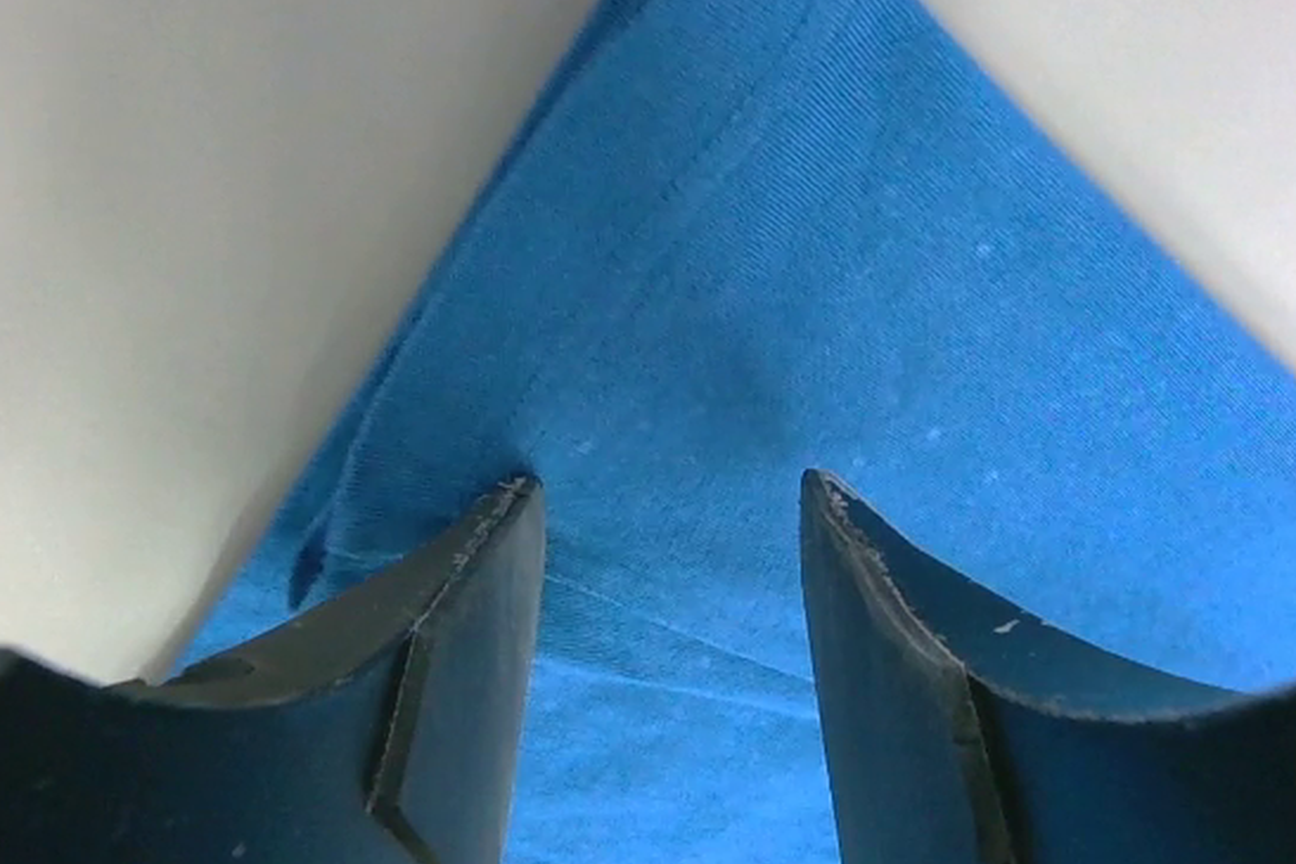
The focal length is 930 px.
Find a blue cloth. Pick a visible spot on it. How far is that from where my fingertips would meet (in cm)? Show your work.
Where the fingertips would meet: at (667, 494), depth ≈ 14.9 cm
Blue cloth: at (768, 244), depth ≈ 14.5 cm
Forward = object depth - fingertip depth = 14.5 - 14.9 = -0.4 cm
Right of the fingertips ≈ 1.6 cm
Down from the fingertips ≈ -4.0 cm
Distance = √(forward² + right² + down²) = √((-0.4)² + 1.6² + (-4.0)²) = 4.3 cm
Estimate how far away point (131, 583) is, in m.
0.14
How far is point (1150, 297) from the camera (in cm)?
16.5
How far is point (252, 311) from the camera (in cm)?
13.1
